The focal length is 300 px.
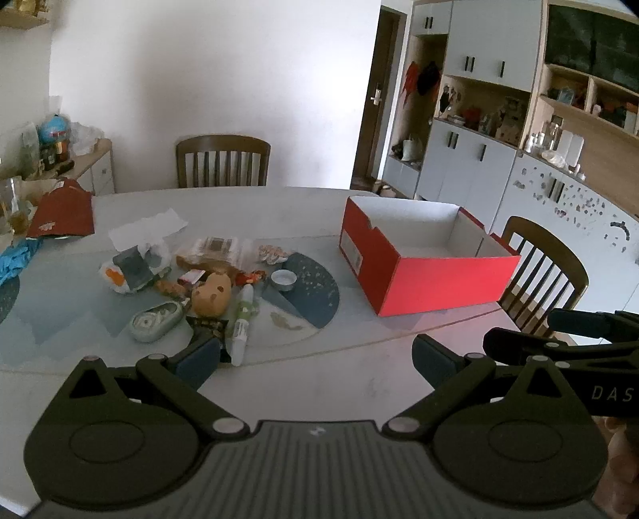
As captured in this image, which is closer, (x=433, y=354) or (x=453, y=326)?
(x=433, y=354)

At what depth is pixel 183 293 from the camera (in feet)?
1.345

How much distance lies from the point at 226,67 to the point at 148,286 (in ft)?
3.904

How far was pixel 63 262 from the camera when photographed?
43.4 centimetres

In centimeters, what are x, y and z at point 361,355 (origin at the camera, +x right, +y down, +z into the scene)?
(6.0, 11.8, 37.9)

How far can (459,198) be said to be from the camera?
92.15 inches

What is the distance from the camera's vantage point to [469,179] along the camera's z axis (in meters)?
2.199

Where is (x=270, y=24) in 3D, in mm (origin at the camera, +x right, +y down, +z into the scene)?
(-211, -1127, 1050)

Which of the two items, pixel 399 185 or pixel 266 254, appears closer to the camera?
pixel 266 254

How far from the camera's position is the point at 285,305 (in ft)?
1.451

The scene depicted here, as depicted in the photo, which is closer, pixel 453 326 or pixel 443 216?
pixel 453 326

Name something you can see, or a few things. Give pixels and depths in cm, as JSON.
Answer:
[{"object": "table", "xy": [320, 383], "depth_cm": 33.6}]

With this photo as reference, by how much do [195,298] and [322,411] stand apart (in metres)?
0.211

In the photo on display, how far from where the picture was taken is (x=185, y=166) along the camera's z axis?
4.220 feet

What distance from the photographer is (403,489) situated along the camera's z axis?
0.040 metres

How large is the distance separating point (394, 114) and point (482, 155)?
1323 mm

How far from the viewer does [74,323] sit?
0.328 metres

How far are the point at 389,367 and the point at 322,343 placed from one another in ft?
0.314
